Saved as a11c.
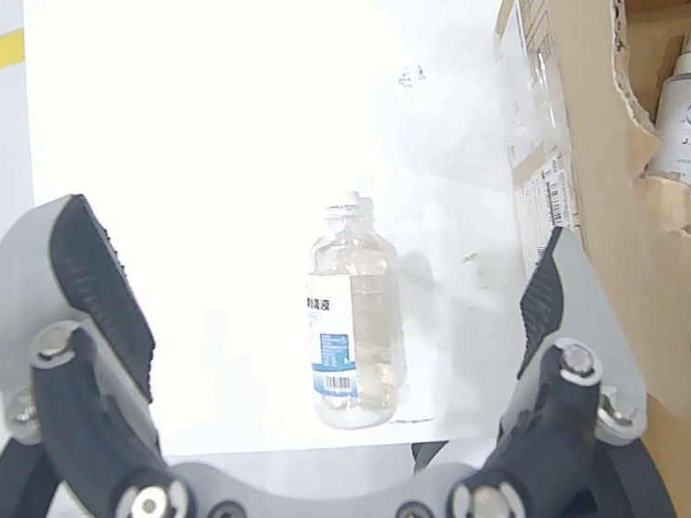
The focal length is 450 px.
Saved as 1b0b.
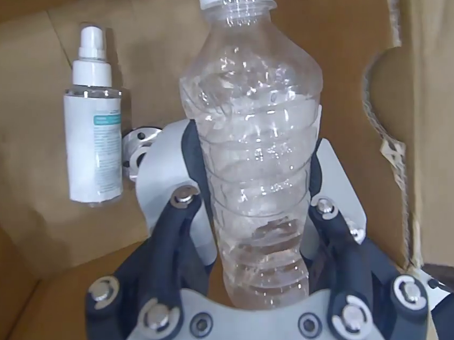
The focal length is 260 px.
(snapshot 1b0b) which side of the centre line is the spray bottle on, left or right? Left
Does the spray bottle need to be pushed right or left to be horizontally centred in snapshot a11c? Left
